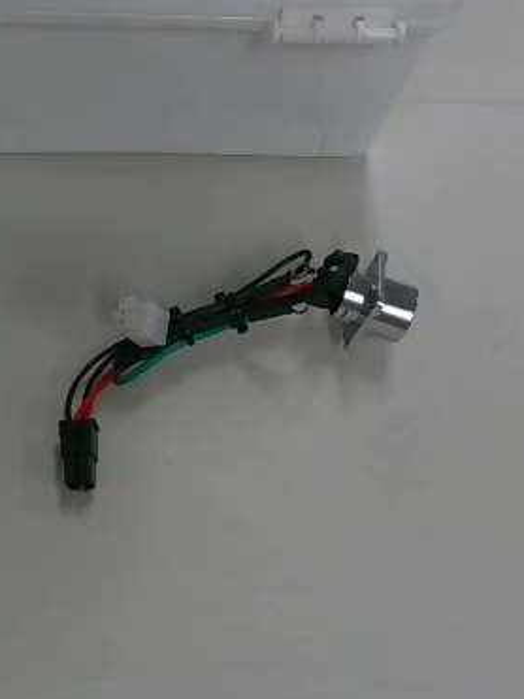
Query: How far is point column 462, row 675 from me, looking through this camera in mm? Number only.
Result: 282
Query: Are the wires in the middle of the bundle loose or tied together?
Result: Tied together
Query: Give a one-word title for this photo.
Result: Wiring
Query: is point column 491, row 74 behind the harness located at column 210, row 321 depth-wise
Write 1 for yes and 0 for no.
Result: 1
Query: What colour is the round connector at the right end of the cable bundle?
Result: Shiny silver
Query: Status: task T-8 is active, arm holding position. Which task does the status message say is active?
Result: The active task is T-8.
